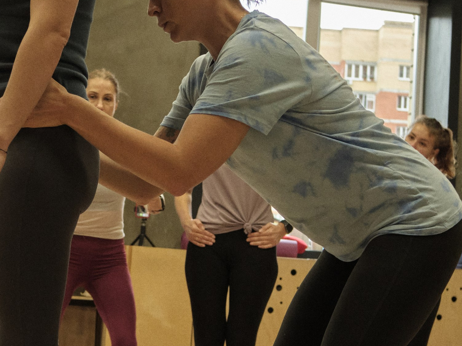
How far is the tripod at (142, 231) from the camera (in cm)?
684.4
